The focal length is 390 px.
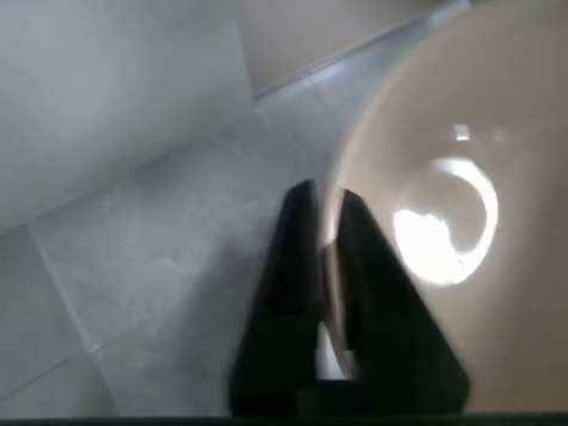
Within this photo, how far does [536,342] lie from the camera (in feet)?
0.463

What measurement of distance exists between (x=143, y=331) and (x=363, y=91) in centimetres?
57.0

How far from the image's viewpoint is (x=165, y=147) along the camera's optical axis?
1.865 feet

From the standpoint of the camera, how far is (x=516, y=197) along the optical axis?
155 millimetres

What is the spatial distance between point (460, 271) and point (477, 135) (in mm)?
56

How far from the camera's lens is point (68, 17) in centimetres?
24.9

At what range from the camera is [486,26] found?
11.1 centimetres

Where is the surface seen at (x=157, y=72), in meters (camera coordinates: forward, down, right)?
(0.362, -0.130, -0.117)

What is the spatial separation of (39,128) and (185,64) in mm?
146

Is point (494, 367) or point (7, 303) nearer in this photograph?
point (494, 367)

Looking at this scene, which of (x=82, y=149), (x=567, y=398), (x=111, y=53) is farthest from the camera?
(x=82, y=149)

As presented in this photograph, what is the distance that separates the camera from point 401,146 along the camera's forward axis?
0.147 metres

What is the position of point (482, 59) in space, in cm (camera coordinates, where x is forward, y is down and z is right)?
(12.4, -5.0, 6.5)

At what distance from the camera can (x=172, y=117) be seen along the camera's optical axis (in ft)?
1.558

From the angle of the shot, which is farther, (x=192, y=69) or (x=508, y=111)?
(x=192, y=69)

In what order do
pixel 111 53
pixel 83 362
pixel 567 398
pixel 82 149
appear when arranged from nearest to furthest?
pixel 567 398 → pixel 111 53 → pixel 82 149 → pixel 83 362

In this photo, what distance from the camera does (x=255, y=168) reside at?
680mm

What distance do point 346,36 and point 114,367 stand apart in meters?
0.685

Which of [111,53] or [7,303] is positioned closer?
[111,53]

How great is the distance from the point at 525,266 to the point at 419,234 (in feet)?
0.149

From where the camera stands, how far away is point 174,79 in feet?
1.276

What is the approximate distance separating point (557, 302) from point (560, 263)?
0.016m

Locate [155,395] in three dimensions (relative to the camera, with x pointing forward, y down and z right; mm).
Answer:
(668, 319, -224)
